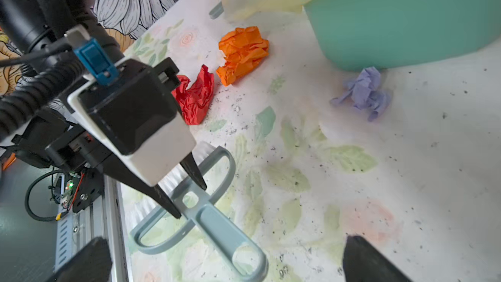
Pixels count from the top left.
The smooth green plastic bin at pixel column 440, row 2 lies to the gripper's right.
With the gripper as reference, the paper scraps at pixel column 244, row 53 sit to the right.
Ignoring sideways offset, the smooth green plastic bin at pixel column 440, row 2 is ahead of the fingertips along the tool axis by 0.166 m.
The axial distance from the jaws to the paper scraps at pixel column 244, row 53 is 0.347 m.
